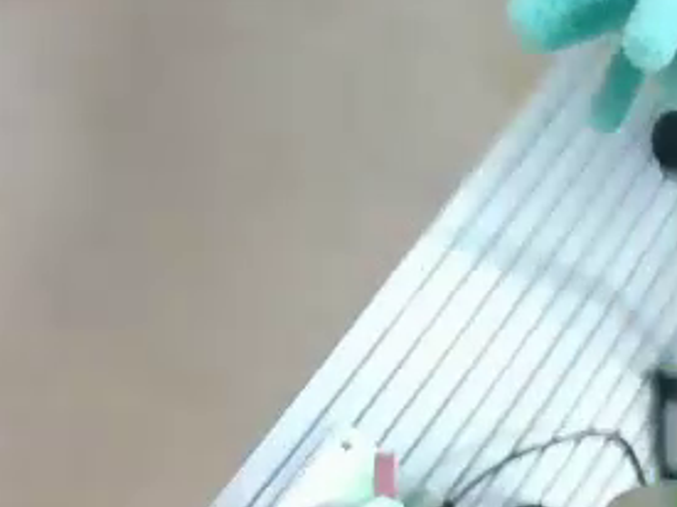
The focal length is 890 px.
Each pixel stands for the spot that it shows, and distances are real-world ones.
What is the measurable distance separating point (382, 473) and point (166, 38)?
15.31 inches

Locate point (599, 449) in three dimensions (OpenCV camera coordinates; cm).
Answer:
(25.7, 19.7, 84.3)

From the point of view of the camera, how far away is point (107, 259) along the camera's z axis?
0.594m

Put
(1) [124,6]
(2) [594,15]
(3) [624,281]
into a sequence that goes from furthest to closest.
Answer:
(3) [624,281] → (1) [124,6] → (2) [594,15]

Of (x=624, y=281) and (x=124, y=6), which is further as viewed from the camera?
(x=624, y=281)

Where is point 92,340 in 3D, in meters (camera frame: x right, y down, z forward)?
(-0.166, 0.059, 0.582)

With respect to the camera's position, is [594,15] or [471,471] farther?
[471,471]

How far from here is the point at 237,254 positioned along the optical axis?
2.122 feet

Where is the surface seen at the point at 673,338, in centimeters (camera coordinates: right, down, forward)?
(35.7, 9.3, 90.1)

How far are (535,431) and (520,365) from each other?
6.6cm

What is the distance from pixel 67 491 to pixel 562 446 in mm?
474

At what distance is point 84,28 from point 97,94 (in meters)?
0.049

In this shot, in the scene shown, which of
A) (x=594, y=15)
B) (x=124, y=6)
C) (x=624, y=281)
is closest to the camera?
(x=594, y=15)

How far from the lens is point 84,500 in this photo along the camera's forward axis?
56.7 cm

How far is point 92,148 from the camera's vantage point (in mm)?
595

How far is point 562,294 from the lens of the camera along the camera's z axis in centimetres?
84.1

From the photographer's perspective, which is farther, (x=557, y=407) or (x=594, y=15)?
(x=557, y=407)

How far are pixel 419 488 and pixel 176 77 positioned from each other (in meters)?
0.396

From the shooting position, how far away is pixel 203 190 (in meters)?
0.644

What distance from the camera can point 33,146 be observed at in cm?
57.0

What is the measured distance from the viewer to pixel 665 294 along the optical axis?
0.904m

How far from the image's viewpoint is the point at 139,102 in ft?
2.026

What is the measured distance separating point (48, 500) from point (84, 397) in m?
0.074
